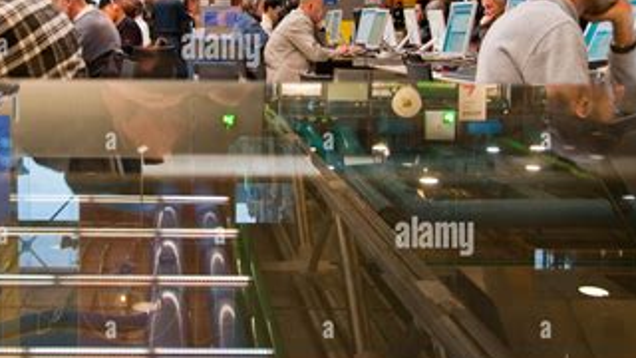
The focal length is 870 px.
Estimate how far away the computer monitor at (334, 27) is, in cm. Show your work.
Endpoints: (333, 9), (333, 45)
True span: about 39.5 cm
Span in pixels = 45 - 9 = 36 px
Depth = focal length * true span / span in pixels = 870 * 39.5 / 36 = 954.6 cm
